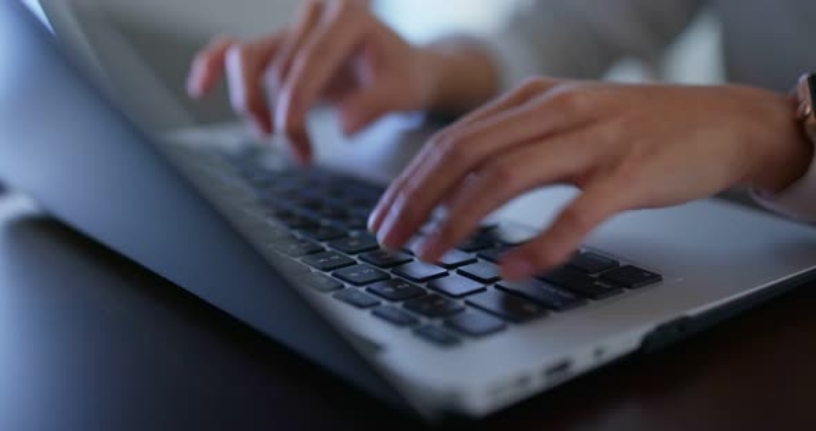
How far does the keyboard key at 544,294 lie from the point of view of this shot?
46.4 centimetres

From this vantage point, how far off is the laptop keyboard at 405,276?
49.0 centimetres

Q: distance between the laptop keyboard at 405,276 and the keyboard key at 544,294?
6.2 centimetres

